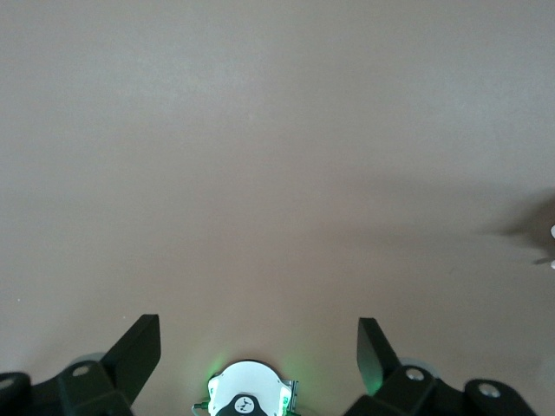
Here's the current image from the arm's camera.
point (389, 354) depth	0.118 m
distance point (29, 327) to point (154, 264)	0.342 m
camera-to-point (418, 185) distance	0.603 m
